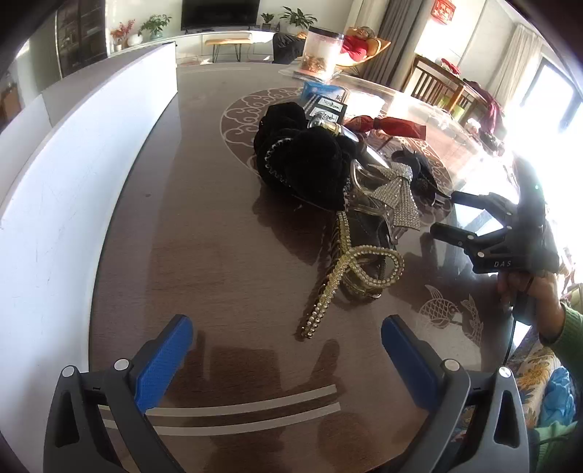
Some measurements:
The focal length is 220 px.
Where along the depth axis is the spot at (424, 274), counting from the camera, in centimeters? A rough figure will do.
17 centimeters
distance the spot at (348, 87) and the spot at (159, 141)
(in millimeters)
427 millimeters
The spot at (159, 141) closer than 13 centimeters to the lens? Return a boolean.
False
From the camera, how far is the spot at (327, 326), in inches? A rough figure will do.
6 inches
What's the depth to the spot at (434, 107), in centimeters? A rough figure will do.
54 centimeters
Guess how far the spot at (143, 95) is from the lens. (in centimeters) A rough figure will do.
17 centimeters
